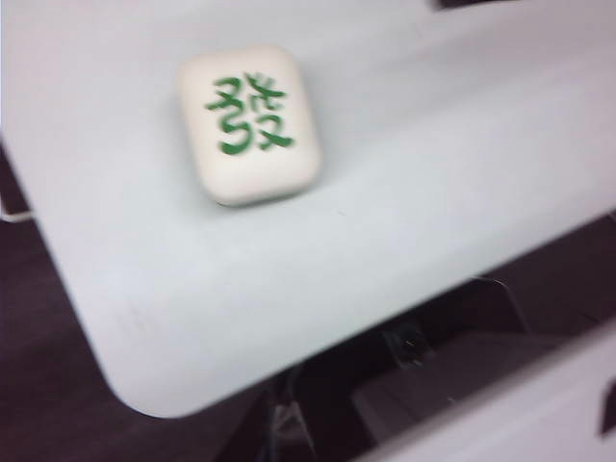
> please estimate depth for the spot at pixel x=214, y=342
roughly 32.5 cm
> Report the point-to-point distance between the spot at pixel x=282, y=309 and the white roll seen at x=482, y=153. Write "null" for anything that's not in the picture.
null
